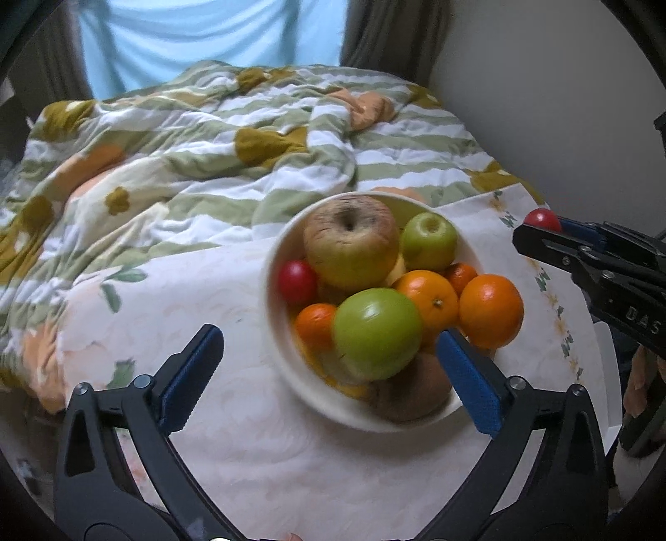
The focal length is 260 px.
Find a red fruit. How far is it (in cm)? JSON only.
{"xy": [296, 280], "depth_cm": 18.1}
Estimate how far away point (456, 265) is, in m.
0.202
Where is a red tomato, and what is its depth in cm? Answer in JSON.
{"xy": [541, 218], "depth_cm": 11.5}
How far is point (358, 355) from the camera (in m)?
0.126
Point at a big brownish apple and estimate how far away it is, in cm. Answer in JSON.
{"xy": [350, 245], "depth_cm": 16.3}
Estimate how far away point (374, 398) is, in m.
0.142
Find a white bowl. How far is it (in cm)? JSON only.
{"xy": [283, 358], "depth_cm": 15.2}
